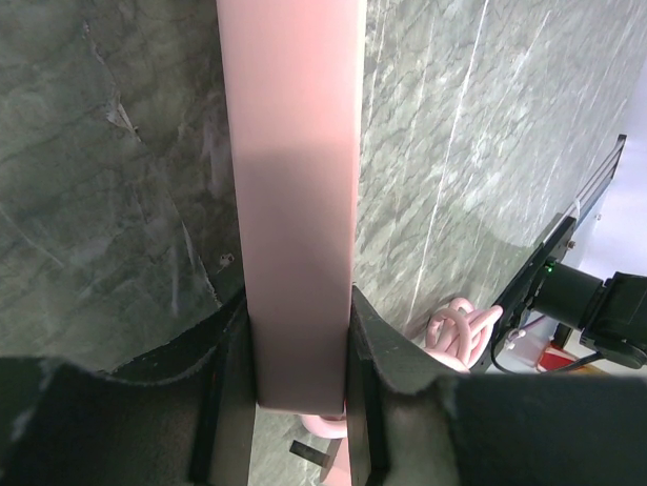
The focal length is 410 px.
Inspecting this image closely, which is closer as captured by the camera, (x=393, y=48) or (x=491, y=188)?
(x=393, y=48)

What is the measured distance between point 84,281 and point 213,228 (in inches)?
1.52

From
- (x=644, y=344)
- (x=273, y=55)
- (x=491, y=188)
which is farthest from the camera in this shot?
(x=644, y=344)

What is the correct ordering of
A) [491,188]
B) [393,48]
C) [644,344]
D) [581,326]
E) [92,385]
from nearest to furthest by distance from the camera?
1. [92,385]
2. [393,48]
3. [491,188]
4. [644,344]
5. [581,326]

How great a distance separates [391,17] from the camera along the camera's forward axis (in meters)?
0.150

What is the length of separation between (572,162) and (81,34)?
46.7cm

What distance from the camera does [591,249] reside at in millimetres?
730

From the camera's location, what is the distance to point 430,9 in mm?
164

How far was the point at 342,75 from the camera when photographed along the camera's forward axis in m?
0.077

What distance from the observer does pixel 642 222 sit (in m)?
0.645

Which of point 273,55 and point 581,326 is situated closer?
point 273,55

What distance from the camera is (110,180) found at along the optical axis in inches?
3.95

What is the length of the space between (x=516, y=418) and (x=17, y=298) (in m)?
0.107

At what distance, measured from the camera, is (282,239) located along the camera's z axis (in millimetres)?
95

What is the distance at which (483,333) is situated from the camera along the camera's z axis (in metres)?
0.311

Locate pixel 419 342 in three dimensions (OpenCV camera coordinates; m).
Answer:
(0.070, 0.073, 0.302)

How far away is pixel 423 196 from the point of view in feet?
0.721

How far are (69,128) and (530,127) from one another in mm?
299

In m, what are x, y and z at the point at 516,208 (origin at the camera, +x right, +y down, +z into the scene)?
(0.164, -0.029, 0.349)

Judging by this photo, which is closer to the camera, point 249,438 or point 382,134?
point 249,438

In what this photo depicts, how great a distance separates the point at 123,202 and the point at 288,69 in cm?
5.7

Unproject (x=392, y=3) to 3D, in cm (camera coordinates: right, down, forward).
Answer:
(2.5, -8.6, 14.7)

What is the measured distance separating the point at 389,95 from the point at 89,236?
12.1 centimetres
